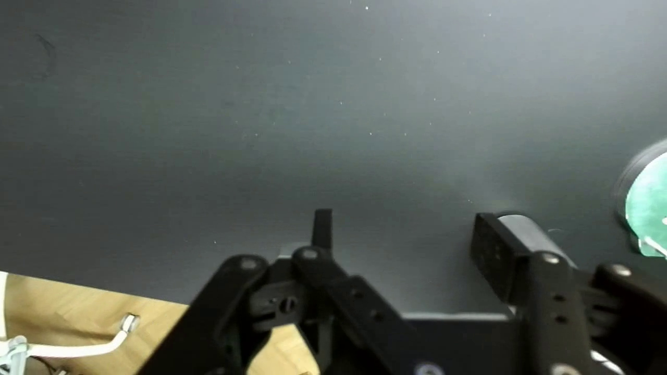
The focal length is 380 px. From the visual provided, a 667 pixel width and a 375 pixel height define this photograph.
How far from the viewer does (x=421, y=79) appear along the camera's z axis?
0.475m

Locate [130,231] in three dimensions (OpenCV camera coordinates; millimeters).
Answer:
(-303, 62, 566)

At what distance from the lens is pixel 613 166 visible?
514mm

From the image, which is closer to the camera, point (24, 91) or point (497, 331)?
point (497, 331)

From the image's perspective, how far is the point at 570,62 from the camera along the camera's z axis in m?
0.465

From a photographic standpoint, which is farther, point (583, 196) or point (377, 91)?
point (583, 196)

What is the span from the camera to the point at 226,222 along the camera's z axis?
55.7 cm

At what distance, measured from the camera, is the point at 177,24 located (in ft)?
1.494

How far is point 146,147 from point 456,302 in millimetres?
513

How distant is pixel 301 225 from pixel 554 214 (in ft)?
1.183

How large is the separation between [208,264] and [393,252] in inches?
11.12

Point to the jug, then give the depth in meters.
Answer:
(529, 234), 0.488 meters

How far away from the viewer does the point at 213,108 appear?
0.494 metres

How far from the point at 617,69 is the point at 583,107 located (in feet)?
0.179

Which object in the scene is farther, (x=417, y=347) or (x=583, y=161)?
(x=583, y=161)

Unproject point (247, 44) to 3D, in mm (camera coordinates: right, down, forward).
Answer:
(-107, -176, 463)

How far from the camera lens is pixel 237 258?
0.116 m

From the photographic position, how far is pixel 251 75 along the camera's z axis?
1.566 feet
